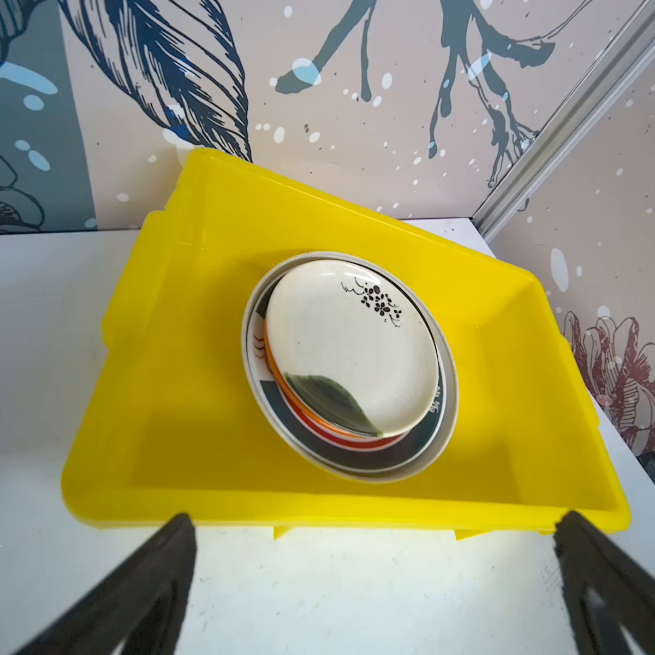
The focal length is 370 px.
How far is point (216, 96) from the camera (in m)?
0.303
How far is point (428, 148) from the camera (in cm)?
47.4
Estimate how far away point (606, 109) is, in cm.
50.8
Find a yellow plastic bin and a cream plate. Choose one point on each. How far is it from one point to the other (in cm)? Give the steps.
Yellow plastic bin: at (509, 476), depth ≈ 36.9 cm
Cream plate: at (349, 337), depth ≈ 31.3 cm
Gap in the image plane ≈ 20.5 cm
Depth gap = 36.9 − 31.3 = 5.6 cm
Straight-line distance = √(gap in the image plane² + depth gap²) = √(20.5² + 5.6²) = 21.3 cm
